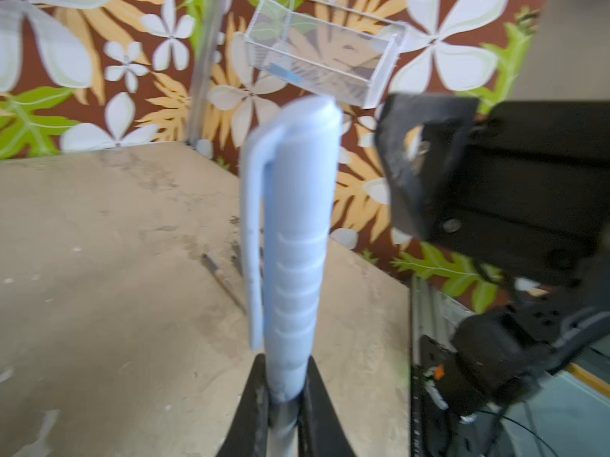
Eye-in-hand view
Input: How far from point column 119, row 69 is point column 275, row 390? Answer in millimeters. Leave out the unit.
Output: 666
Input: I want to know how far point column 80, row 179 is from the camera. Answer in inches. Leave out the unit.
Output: 16.3
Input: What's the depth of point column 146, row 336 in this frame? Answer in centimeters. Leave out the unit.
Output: 27.5
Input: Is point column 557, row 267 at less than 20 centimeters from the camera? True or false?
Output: true
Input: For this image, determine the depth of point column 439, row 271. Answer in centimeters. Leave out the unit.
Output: 65.1
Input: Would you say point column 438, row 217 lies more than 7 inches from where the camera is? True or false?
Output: false
